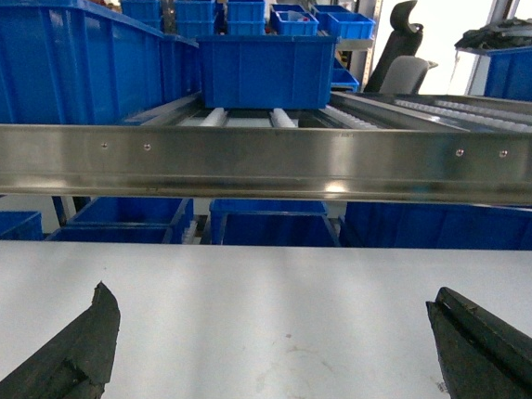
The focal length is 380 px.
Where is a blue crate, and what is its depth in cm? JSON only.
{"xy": [238, 80], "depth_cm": 91.5}
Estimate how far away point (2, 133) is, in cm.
48.9
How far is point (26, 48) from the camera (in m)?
0.464
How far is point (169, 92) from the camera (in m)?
0.922
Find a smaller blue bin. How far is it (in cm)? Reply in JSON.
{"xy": [21, 230], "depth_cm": 129.3}
